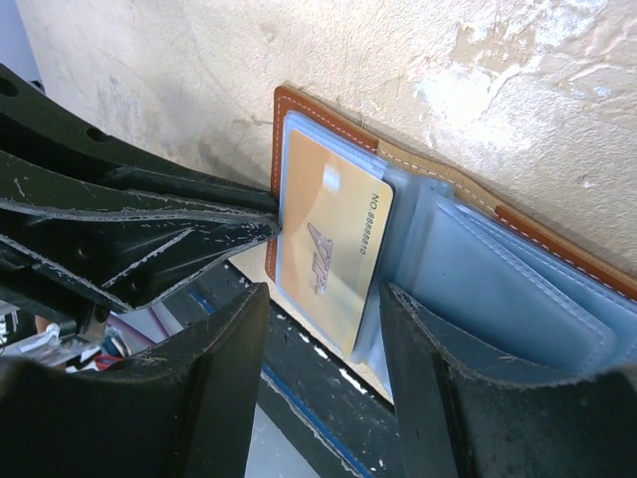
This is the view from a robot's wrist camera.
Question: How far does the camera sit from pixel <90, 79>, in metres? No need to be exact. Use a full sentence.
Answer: Relative to the camera, pixel <90, 79> sits at a depth of 0.33 m.

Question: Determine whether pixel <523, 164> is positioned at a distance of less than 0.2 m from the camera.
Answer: Yes.

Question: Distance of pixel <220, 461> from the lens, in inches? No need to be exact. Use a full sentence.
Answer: The camera is separated from pixel <220, 461> by 3 in.

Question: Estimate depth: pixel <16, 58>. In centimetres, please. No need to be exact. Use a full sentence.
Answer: Pixel <16, 58> appears at a camera distance of 48 cm.

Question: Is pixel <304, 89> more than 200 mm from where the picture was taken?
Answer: No.

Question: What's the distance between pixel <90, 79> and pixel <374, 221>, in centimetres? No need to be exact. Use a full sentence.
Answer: The vector from pixel <90, 79> to pixel <374, 221> has a length of 33 cm.

